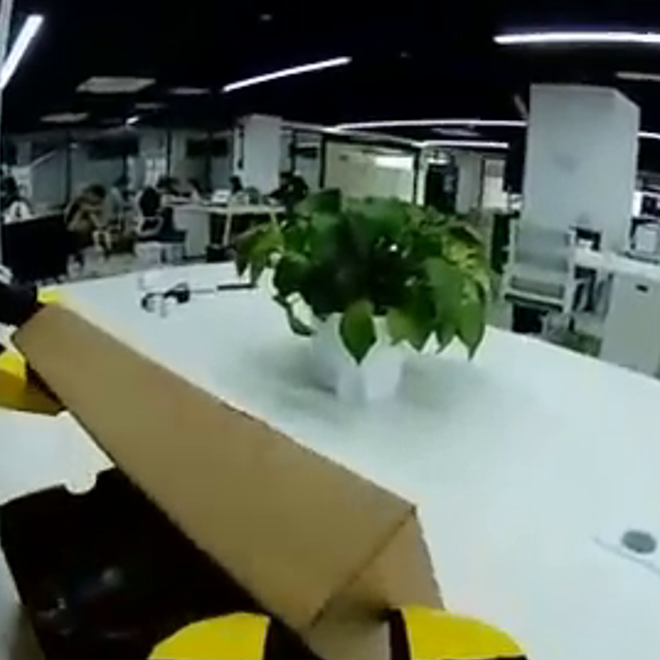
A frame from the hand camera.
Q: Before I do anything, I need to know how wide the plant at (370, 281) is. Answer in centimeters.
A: around 20.1 centimeters
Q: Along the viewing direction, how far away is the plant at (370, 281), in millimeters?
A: around 654 millimeters
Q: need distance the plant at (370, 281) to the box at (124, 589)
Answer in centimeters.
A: around 46.9 centimeters
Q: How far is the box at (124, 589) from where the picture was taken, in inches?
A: around 13.2 inches
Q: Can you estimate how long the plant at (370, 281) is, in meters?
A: around 0.369 meters
